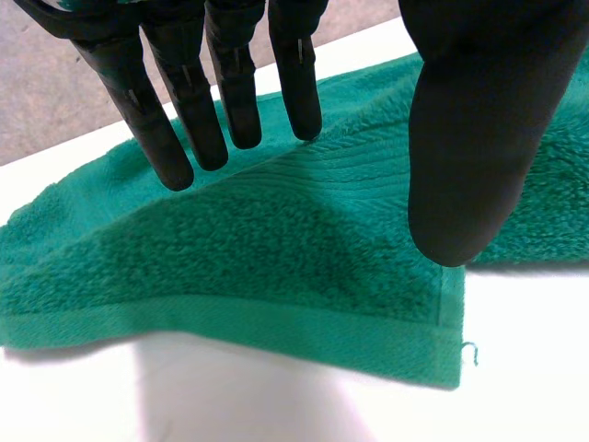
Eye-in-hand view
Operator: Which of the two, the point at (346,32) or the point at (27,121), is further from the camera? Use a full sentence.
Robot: Given the point at (346,32) and the point at (27,121), the farther one from the lens is the point at (346,32).
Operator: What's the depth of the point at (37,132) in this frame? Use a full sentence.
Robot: The point at (37,132) is at a depth of 21.0 inches.
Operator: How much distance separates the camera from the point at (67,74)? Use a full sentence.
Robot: The camera sees the point at (67,74) at a depth of 20.4 inches.
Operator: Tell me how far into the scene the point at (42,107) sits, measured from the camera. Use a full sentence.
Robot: The point at (42,107) has a depth from the camera of 20.6 inches.
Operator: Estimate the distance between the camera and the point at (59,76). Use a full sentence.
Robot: The point at (59,76) is at a depth of 20.3 inches.
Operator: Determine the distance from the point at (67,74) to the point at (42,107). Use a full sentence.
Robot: The distance of the point at (67,74) from the point at (42,107) is about 2.4 inches.
